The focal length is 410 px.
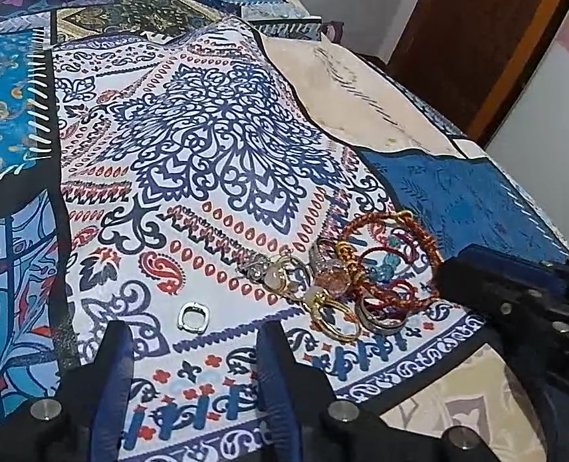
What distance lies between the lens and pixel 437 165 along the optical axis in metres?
0.285

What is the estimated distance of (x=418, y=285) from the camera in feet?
0.579

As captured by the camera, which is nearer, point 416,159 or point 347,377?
point 347,377

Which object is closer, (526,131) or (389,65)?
(526,131)

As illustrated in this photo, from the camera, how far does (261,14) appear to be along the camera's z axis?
0.585 meters

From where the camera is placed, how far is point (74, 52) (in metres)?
0.253

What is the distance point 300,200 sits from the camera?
182 millimetres

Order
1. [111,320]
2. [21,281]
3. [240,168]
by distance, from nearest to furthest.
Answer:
[111,320] → [21,281] → [240,168]

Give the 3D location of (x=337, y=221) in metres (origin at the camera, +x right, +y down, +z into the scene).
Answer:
(0.025, -0.005, 0.190)

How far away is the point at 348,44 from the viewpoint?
2086 millimetres

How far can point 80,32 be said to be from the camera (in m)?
0.341

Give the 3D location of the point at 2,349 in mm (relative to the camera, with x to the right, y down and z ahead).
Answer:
(-104, 46, 122)

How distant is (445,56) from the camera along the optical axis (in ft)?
5.958

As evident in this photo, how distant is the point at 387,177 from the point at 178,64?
15.1 cm

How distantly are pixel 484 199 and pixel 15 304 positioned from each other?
309mm

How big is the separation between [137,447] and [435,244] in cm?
17.3

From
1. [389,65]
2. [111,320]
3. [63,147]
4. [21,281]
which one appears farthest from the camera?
[389,65]

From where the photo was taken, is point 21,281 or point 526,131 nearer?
point 21,281

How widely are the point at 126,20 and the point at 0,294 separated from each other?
0.346 m

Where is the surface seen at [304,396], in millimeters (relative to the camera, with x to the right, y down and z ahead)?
(6, 37, 86)

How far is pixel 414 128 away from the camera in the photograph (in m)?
0.344

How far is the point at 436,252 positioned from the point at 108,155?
0.170 meters

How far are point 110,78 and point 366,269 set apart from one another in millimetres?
213
